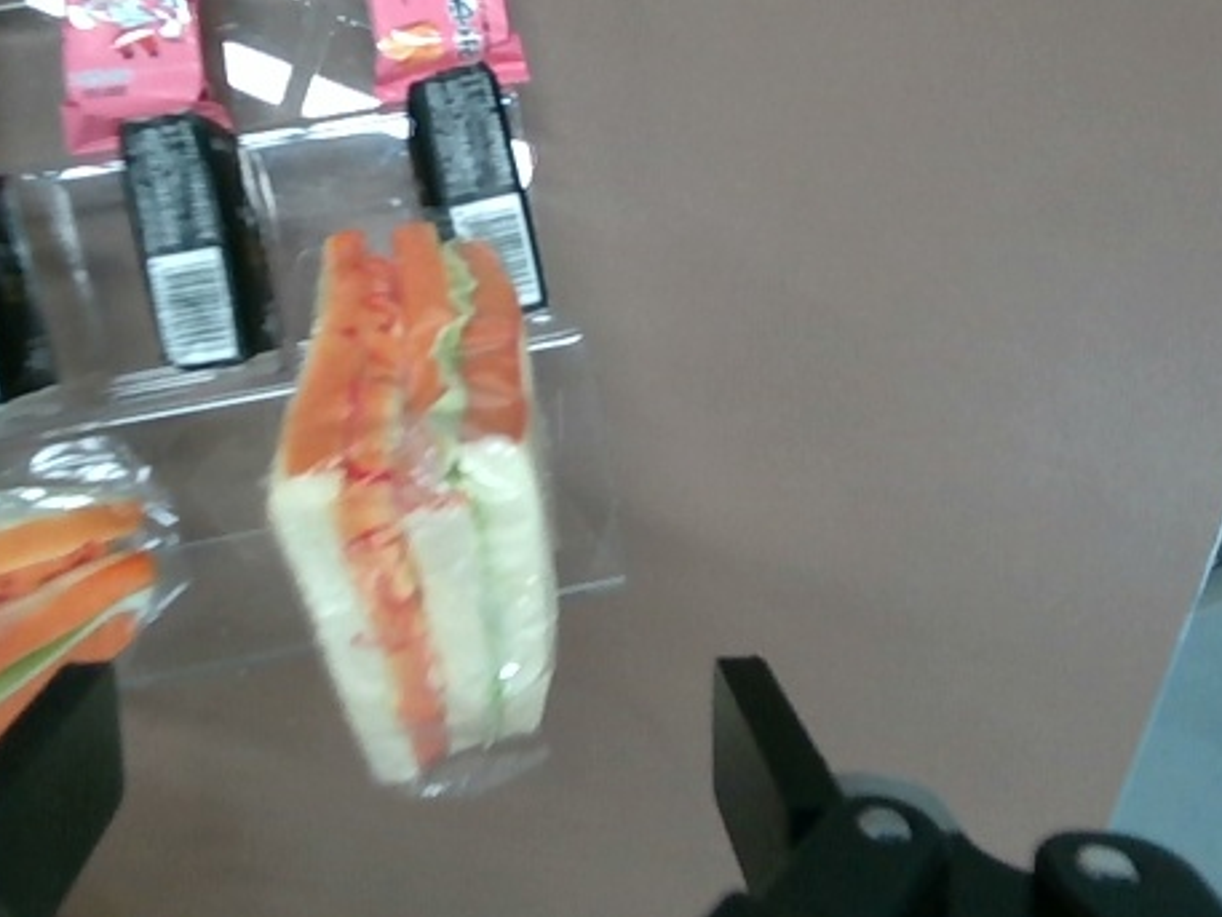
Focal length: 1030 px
Find the true width of the longer sandwich seen at (410, 522). In centimeters, please. A rough figure will do. Answer: Approximately 5 cm.
Sanity check: how long is the longer sandwich seen at (410, 522) really in centimeters? A rough figure will do. Answer: 14 cm, roughly.
I'd like the distance from the camera to the longer sandwich seen at (410, 522). In centimeters, please. A rough figure will do. Answer: Around 19 cm.
